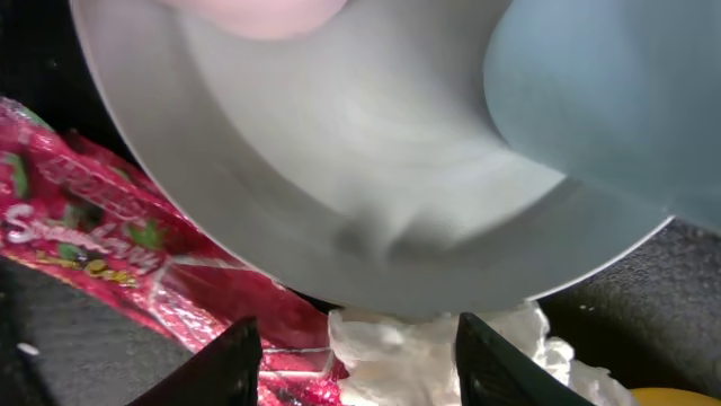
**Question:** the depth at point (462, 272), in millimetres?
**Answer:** Somewhere near 118 millimetres.

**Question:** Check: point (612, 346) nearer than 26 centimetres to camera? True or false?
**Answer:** true

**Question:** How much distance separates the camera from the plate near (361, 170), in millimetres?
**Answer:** Depth: 122 millimetres.

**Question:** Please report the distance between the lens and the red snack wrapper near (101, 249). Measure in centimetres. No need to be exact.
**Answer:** The red snack wrapper near (101, 249) sits about 11 centimetres away.

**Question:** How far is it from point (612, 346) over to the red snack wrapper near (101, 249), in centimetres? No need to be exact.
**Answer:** About 17 centimetres apart.

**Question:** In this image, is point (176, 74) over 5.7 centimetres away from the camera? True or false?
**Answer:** true

